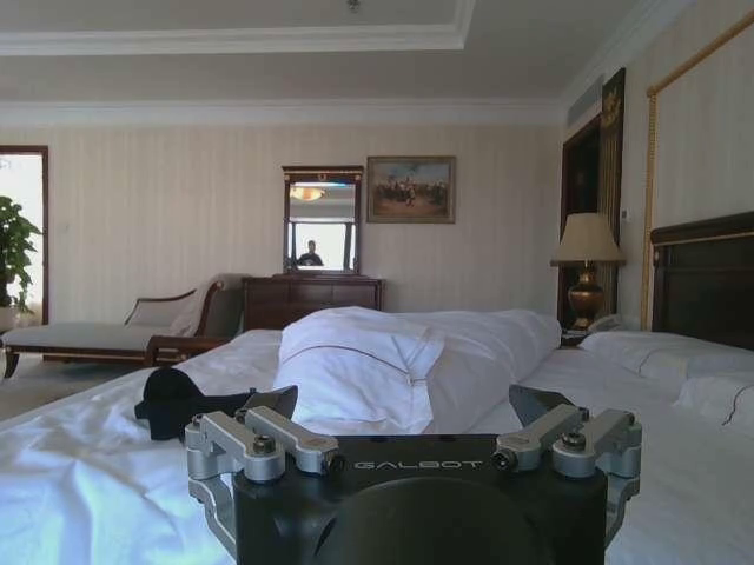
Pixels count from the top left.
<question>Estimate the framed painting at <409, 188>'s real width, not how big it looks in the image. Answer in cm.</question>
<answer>77.9 cm, roughly.</answer>
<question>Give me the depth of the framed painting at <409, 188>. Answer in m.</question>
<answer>4.222 m from the camera.</answer>
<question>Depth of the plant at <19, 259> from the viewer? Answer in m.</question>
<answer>Maybe 4.818 m.</answer>
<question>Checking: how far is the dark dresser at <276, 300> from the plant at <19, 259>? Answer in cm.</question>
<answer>I get 308.0 cm.</answer>
